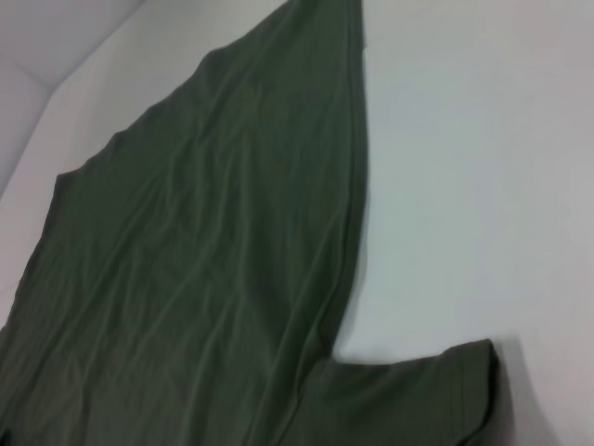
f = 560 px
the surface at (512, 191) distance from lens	26.1 centimeters
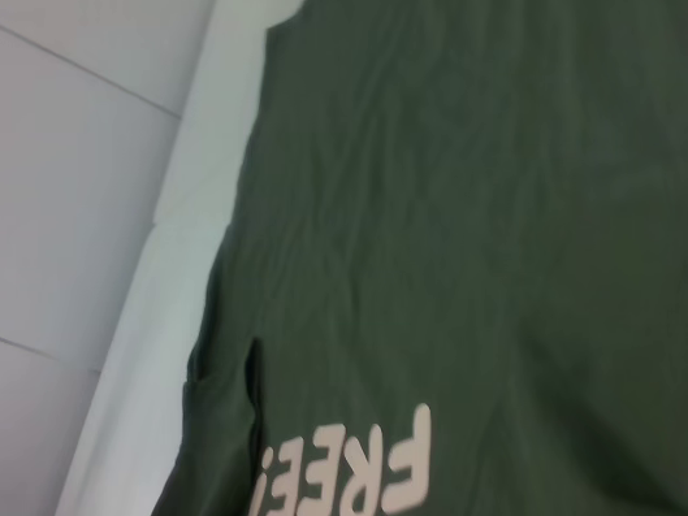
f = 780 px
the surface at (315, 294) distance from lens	52.5 centimeters
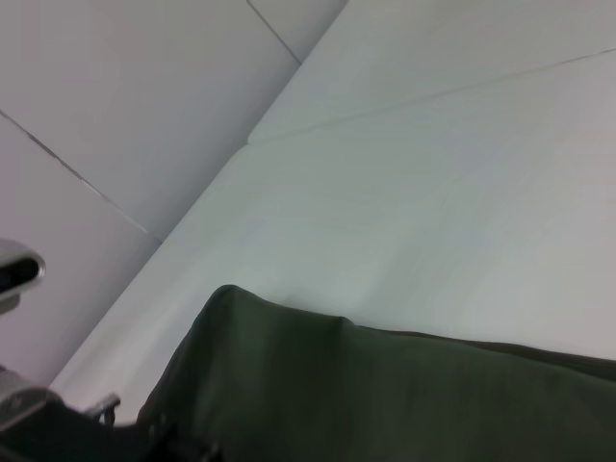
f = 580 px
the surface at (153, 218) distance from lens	91.8 centimeters
